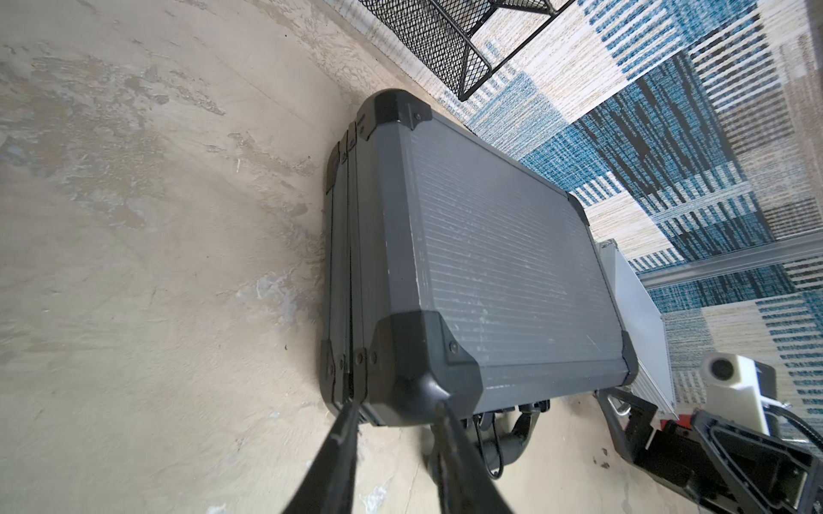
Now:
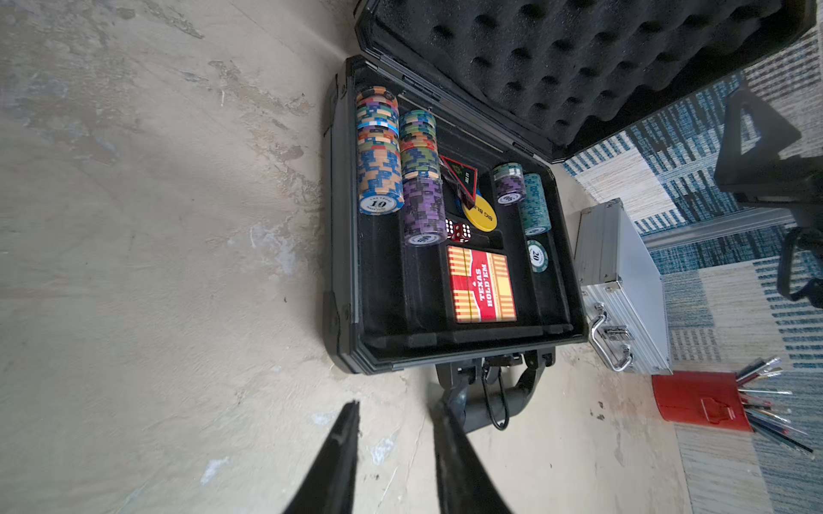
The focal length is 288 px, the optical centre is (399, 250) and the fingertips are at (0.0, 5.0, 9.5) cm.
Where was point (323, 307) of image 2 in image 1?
[320, 355]
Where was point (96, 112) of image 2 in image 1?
[130, 185]
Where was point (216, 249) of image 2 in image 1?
[225, 302]
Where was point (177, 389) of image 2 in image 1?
[182, 435]
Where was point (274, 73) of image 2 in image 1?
[285, 140]
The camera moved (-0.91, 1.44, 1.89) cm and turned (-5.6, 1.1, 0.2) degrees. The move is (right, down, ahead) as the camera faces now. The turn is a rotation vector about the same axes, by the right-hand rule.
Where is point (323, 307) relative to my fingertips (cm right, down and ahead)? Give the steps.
Match in image 1: (320, 355)
Lens distortion: small, but non-square pixels can throw off triangulation
Depth by eye ≈ 19.8 cm
Right of the camera ≈ -5.3 cm
Down from the camera ≈ 3.7 cm
From the fingertips = (right, down, depth) − fingertips = (-5.3, 3.7, 19.8) − (0.0, 5.0, 9.5) = (-5.3, -1.3, 10.3) cm
Between the fingers? no
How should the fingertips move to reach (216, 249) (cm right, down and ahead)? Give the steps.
Match in image 1: (225, 302)
Lens distortion: small, but non-square pixels can throw off triangulation
Depth by eye ≈ 17.5 cm
Right of the camera = (x − centre x) × depth / focal length = (216 − 399) × 17.5 / 288 = -11.1 cm
Down from the camera = (y − centre y) × depth / focal length = (249 − 250) × 17.5 / 288 = -0.1 cm
From the fingertips = (right, down, depth) − fingertips = (-11.1, -0.1, 17.5) − (0.0, 5.0, 9.5) = (-11.1, -5.1, 8.0) cm
Between the fingers? no
